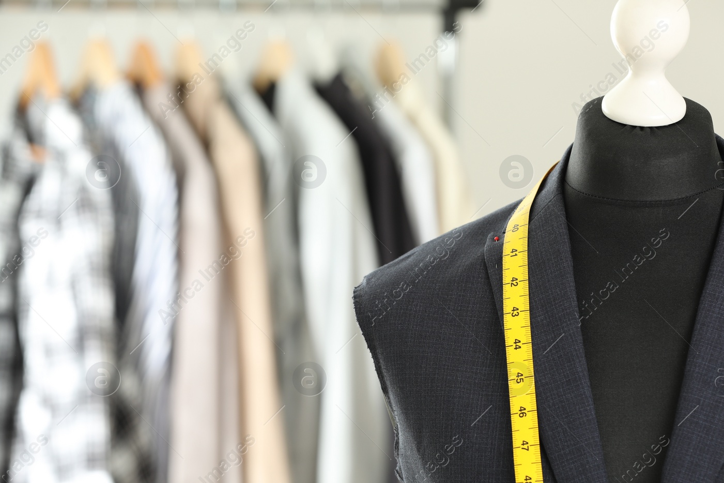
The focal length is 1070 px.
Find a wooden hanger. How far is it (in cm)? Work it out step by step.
Location: (40, 76)
Endpoints: (25, 107), (47, 42)
Span in pixels = √((47 − 25)² + (107 − 42)²) = 69 px
True span ≈ 13.4 cm
Distance = focal length × true span ÷ span in pixels = 1070 × 13.4 ÷ 69 = 207.8 cm
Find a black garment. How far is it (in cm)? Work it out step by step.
Location: (374, 170)
Endpoints: (339, 74), (403, 253)
Span in pixels = √((403 − 339)² + (253 − 74)²) = 190 px
True span ≈ 35.0 cm
Distance = focal length × true span ÷ span in pixels = 1070 × 35.0 ÷ 190 = 197.1 cm
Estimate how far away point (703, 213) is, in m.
1.322
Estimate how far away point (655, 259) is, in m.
1.319
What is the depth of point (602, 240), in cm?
133.6
